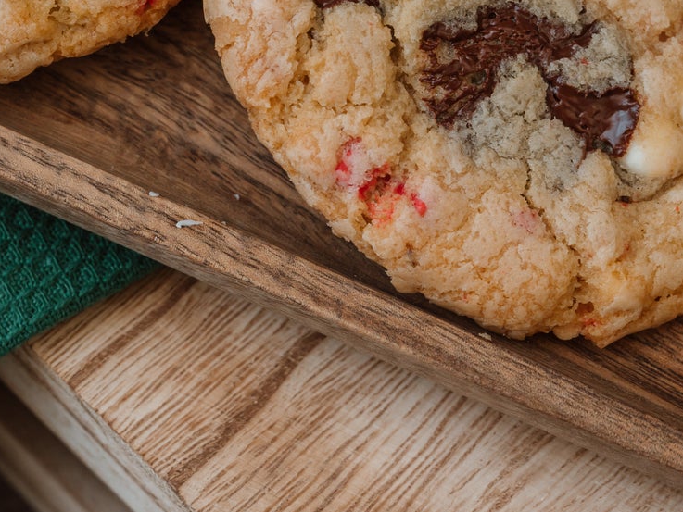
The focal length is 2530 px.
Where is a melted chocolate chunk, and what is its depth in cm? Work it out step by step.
Location: (535, 43)
Endpoints: (420, 41), (638, 111)
Size in the image = √((638 − 420)² + (111 − 41)²) = 229 px
True size ≈ 2.8 cm
Distance = focal length × true size / size in the image = 2530 × 2.8 / 229 = 30.9 cm
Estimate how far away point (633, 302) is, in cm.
31.2
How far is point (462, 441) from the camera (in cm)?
32.4
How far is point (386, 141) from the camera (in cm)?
30.9
